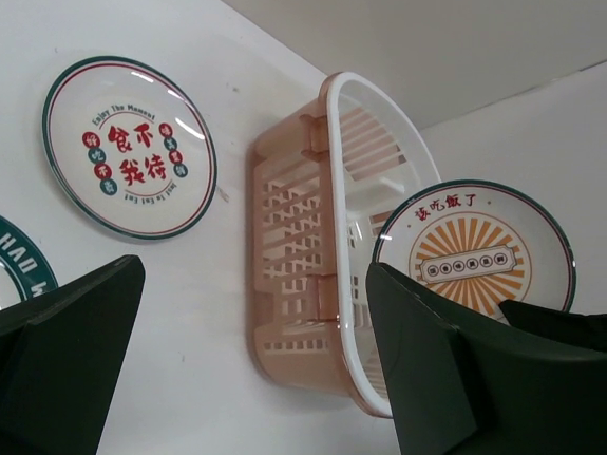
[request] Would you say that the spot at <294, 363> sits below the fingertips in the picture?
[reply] yes
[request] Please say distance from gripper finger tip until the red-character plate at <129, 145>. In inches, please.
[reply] 13.5
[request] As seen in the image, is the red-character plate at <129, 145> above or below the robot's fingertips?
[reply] above
